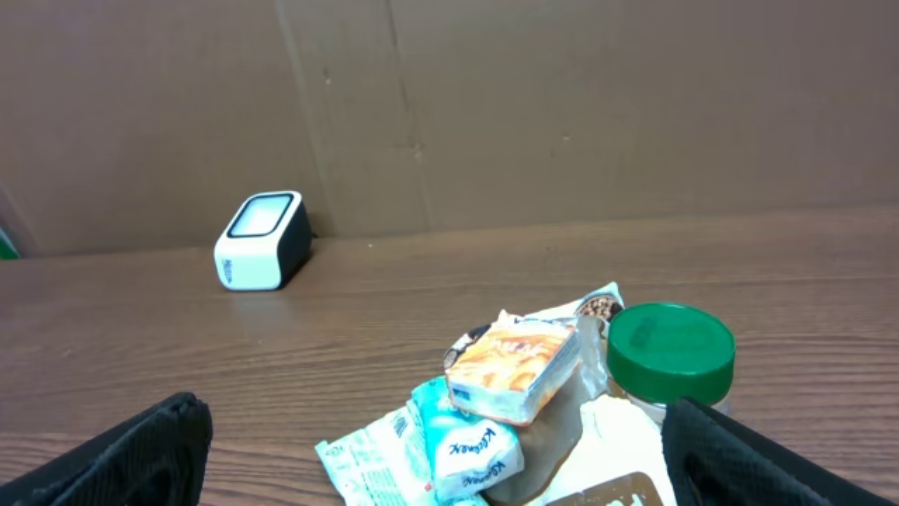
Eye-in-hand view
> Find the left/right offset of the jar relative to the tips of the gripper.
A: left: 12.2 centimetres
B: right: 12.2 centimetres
B
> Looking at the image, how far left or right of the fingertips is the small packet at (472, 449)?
Right: 1.3 centimetres.
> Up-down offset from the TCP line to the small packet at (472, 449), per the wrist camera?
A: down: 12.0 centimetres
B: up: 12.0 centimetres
A
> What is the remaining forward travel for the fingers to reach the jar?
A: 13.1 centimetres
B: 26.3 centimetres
A
